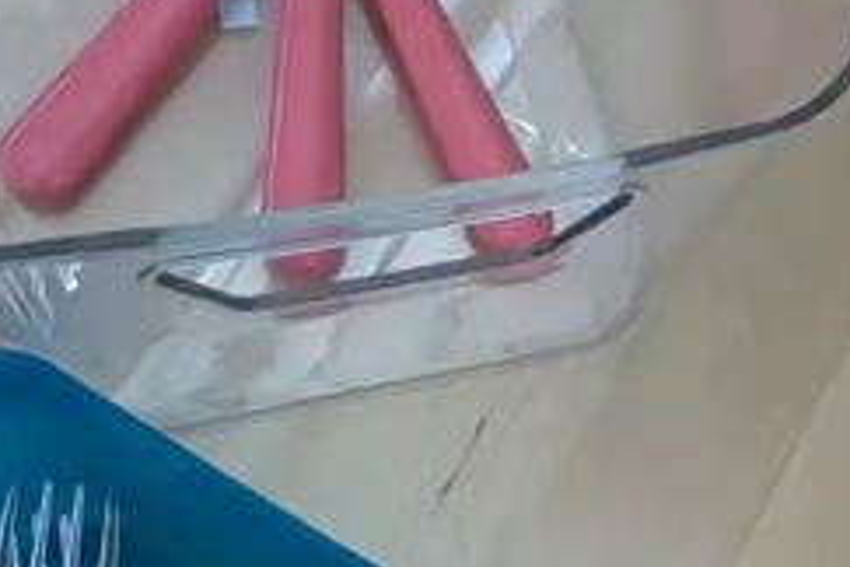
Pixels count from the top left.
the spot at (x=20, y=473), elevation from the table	3.1 centimetres.
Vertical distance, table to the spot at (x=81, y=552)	1.8 centimetres.
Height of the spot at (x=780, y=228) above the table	0.0 centimetres.
